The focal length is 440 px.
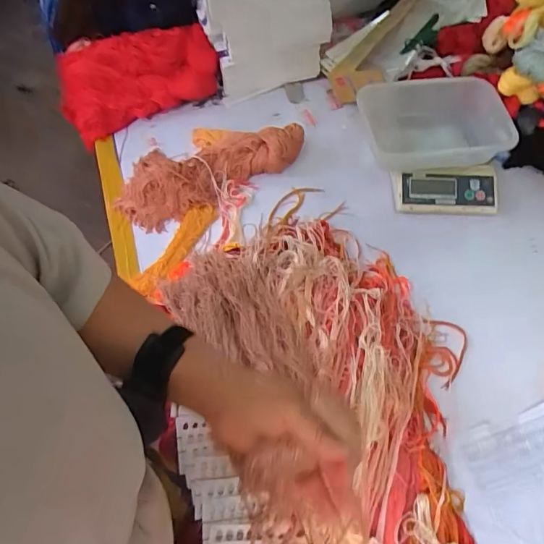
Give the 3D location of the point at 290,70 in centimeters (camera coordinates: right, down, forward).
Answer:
(4.4, -48.3, 106.0)

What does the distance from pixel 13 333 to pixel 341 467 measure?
26.6cm

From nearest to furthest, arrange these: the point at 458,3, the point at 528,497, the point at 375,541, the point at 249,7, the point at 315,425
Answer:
the point at 315,425, the point at 375,541, the point at 528,497, the point at 249,7, the point at 458,3

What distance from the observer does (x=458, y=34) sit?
100.4 cm

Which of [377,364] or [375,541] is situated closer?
[375,541]

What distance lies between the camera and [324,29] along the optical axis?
964mm

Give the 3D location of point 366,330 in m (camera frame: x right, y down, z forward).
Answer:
(0.155, 0.096, 0.728)

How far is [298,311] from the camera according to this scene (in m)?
0.740

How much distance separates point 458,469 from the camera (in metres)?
0.670

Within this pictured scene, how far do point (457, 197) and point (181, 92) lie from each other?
0.667m

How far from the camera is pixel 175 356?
0.400m

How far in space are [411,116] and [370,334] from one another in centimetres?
47.3

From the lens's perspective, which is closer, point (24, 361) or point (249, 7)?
point (24, 361)

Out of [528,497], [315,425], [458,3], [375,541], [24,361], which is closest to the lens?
[24,361]

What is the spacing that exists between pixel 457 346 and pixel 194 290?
18.21 inches

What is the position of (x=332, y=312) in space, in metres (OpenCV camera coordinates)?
(0.100, 0.068, 0.735)

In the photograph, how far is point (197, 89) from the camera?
3.461 ft

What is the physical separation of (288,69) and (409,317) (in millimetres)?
660

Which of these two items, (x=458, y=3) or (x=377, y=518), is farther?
(x=458, y=3)

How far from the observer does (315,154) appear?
100.5 cm

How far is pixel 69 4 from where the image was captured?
43.83 inches

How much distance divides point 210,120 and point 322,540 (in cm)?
86.1

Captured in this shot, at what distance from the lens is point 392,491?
593 millimetres
